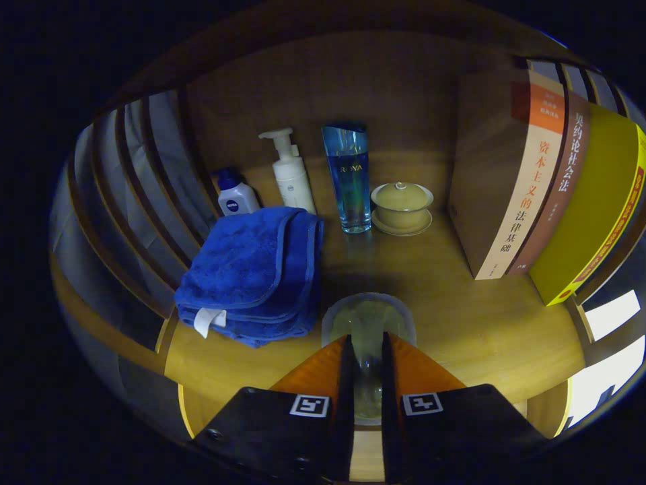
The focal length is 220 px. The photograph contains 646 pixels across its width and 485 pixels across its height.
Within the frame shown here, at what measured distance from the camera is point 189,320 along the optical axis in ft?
0.691

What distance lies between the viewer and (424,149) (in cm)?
26.8

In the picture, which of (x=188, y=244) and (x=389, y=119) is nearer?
(x=389, y=119)

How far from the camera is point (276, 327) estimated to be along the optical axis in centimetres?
19.4

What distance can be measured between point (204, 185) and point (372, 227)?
12.05 inches

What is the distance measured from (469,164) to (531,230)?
4.93 inches

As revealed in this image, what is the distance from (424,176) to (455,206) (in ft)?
0.235

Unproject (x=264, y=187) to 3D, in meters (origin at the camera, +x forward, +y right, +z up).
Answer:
(0.355, -0.102, 0.105)

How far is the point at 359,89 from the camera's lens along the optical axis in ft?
0.719

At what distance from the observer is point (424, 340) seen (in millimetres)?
180

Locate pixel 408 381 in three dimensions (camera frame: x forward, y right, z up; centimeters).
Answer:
(6.9, 3.3, -6.7)

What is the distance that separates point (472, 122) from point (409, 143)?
10.0cm

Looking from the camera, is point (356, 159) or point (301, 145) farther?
point (301, 145)

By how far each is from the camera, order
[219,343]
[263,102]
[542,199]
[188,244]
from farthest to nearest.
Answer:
[188,244] → [263,102] → [219,343] → [542,199]

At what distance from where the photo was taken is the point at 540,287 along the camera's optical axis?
0.166 meters

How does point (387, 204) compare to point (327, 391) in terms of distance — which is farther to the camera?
point (387, 204)

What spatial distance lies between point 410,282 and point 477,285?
0.086 meters

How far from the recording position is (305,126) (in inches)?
10.67

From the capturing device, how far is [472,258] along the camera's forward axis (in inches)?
8.98

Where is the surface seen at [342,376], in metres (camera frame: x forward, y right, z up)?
(0.081, 0.006, -0.069)

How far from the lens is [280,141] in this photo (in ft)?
0.861

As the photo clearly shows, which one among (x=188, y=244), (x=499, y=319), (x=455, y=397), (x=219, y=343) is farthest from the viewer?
(x=188, y=244)

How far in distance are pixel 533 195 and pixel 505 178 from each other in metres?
0.032
